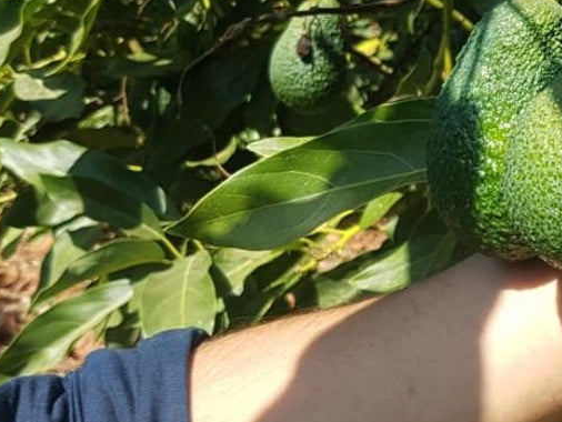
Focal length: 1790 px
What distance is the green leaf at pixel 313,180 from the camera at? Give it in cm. Maybe 71.7 cm.
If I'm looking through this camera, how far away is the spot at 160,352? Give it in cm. It's 76.9 cm away.
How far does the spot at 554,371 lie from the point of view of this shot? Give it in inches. About 28.4 in from the camera.
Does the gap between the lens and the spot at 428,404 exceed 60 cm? yes
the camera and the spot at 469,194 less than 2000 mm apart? yes
